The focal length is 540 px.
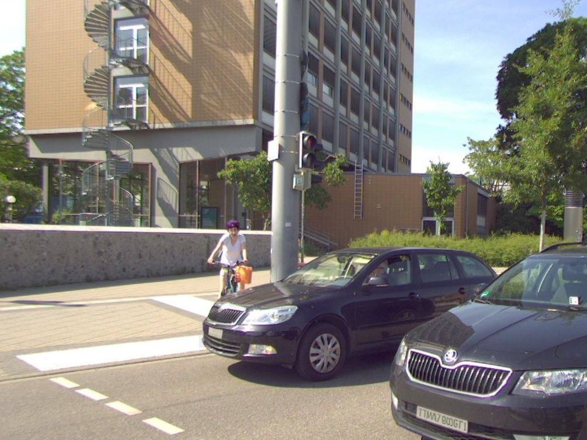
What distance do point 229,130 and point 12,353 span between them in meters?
27.8

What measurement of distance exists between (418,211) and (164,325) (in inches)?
1046

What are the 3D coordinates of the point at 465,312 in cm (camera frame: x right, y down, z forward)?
(137, 71, 419)

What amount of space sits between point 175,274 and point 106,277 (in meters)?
2.34

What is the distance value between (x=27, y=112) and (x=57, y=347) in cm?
3728

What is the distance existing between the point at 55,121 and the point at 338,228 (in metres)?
20.6

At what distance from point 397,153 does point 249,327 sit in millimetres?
60739

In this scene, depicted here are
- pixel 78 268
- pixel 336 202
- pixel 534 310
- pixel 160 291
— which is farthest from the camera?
pixel 336 202

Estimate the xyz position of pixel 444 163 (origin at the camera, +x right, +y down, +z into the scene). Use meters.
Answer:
(7.87, -2.84, 27.65)

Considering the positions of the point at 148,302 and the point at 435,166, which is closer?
the point at 148,302

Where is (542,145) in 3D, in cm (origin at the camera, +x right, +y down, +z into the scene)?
(594, -172, 1243)

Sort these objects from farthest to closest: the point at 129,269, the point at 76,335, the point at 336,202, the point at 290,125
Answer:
1. the point at 336,202
2. the point at 129,269
3. the point at 290,125
4. the point at 76,335

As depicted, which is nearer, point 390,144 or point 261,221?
point 261,221

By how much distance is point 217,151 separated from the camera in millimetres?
34551

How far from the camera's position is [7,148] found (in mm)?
60662

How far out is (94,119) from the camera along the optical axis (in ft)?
125

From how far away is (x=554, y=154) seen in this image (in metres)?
13.3

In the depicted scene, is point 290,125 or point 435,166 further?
point 435,166

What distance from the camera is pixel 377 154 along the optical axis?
2300 inches

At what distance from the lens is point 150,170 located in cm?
3665

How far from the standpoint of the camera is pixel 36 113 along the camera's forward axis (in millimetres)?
40236

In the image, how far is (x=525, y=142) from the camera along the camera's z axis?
41.6ft

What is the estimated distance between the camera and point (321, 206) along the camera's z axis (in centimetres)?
3132
